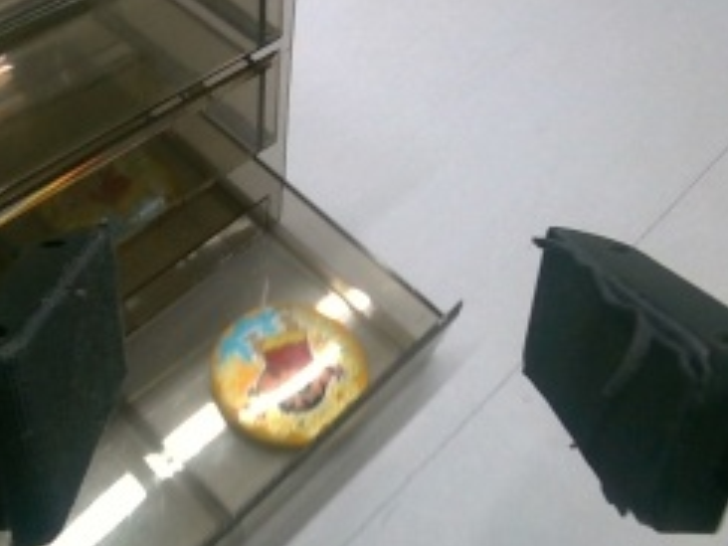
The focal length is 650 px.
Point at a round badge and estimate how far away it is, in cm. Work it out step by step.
Position in the image: (290, 362)
Edges: (232, 423), (333, 322)
Size in pixels = sqrt((333 - 232)^2 + (423 - 322)^2) = 143 px
Physical size: about 4.2 cm
Depth = focal length * physical size / size in pixels = 650 * 4.2 / 143 = 19.1 cm
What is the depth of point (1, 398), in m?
0.074
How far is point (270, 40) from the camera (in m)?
0.152
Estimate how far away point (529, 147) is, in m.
0.238
